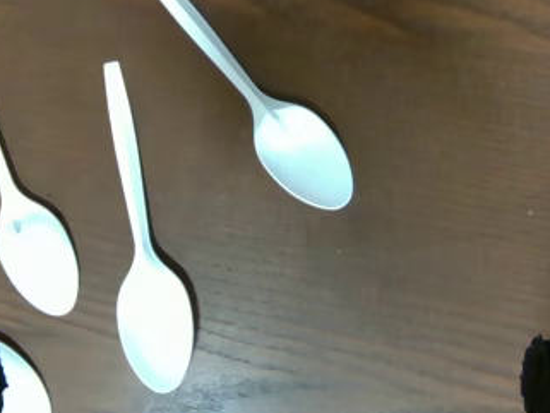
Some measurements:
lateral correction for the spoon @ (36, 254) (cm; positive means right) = -11.2
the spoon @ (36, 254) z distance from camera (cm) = 28.6
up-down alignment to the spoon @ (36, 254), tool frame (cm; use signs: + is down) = 9.1
